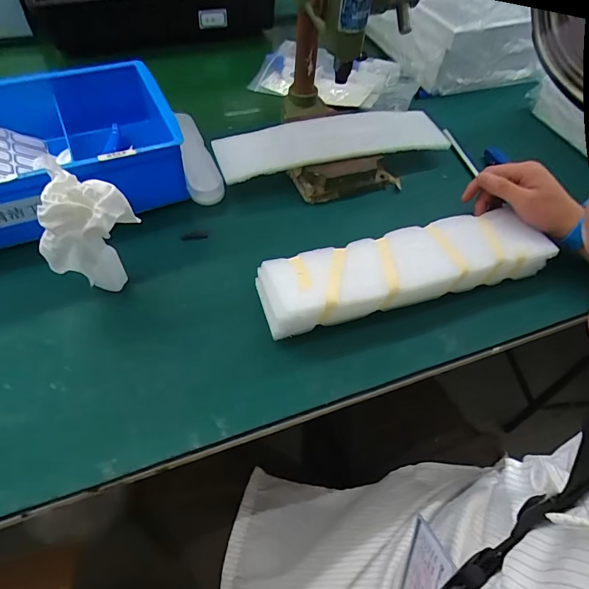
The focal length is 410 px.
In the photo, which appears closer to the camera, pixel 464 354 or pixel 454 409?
pixel 464 354

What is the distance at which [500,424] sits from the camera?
111.0 centimetres

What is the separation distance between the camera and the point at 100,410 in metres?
0.362

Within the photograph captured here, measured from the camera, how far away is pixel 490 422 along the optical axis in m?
1.111

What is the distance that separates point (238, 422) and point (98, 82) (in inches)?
17.41

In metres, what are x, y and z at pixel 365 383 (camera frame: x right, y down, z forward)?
(0.068, 0.085, 0.390)

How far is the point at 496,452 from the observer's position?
54.6cm

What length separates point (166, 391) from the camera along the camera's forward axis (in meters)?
0.379

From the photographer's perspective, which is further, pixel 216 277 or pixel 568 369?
pixel 568 369

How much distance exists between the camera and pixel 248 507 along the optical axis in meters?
0.487

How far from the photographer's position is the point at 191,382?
0.387 meters

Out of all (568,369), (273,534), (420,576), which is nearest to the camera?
(420,576)

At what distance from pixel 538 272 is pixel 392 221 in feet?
0.605

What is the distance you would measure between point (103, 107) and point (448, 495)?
25.49 inches

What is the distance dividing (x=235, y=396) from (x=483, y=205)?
377 mm

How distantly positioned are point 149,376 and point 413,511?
1.070 feet

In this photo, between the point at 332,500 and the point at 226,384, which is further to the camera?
the point at 332,500

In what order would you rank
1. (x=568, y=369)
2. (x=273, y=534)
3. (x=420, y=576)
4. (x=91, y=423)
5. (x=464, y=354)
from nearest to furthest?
1. (x=420, y=576)
2. (x=91, y=423)
3. (x=464, y=354)
4. (x=273, y=534)
5. (x=568, y=369)

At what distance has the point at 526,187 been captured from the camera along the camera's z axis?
0.467 m

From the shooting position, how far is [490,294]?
46.2 centimetres

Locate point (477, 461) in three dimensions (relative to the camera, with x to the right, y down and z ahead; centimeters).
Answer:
(23.6, 21.6, 52.3)

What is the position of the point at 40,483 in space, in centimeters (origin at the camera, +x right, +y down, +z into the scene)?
(-20.1, 15.0, 32.1)

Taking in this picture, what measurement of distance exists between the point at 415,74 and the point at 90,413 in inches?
28.23
